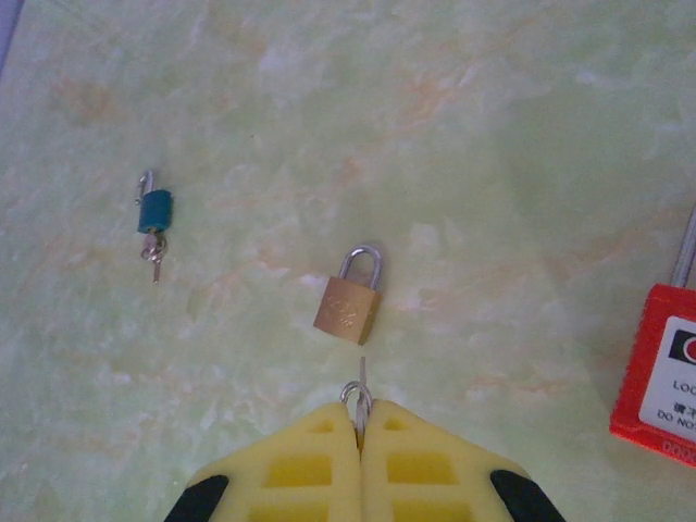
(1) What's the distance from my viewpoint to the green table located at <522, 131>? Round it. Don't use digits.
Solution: seventeen centimetres
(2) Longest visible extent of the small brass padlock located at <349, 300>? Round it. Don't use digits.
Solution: four centimetres
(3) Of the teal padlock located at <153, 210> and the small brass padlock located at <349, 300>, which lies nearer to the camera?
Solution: the small brass padlock
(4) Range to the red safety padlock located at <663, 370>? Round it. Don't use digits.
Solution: eleven centimetres
